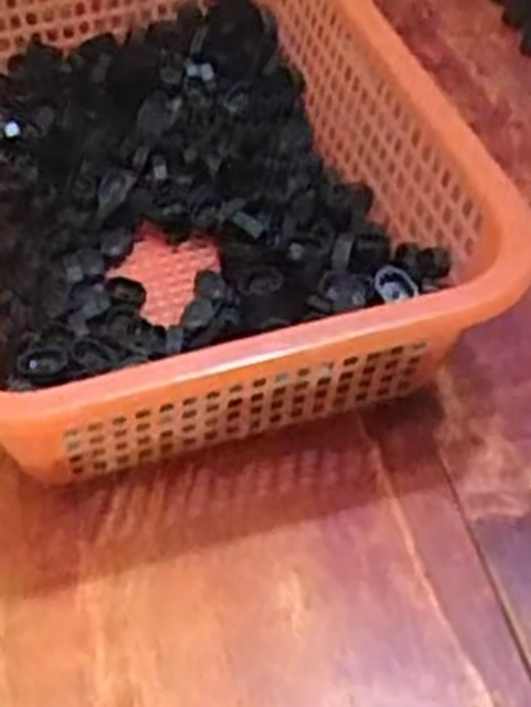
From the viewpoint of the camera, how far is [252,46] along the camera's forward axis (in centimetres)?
63.2

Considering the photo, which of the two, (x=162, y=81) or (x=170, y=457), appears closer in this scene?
(x=170, y=457)

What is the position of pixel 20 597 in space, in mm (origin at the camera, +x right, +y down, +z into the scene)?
(-98, 98, 444)

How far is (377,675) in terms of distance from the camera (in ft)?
1.411

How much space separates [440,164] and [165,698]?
0.831 feet

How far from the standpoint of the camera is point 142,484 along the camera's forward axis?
18.54 inches

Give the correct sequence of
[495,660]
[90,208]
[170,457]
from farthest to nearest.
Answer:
[90,208], [170,457], [495,660]

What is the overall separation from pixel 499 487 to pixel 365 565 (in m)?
0.070

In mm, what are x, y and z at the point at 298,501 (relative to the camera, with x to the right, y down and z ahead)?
(13, 62, 477)

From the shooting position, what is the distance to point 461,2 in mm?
685

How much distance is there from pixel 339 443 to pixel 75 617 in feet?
0.449

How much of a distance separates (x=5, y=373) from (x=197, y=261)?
128 mm

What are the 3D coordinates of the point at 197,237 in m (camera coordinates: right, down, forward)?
(-0.035, -0.059, 0.569)

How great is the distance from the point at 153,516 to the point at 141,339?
0.088 metres

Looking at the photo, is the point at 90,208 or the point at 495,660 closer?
the point at 495,660

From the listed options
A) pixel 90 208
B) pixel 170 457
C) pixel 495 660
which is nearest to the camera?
pixel 495 660

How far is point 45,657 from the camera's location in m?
0.428

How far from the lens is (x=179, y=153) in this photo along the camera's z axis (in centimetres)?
59.5

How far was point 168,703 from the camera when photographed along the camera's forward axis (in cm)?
41.8

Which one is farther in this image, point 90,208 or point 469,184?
point 90,208

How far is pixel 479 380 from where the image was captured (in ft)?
1.682

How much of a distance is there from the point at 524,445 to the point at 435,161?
0.424 feet

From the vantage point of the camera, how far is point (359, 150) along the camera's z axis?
563 millimetres
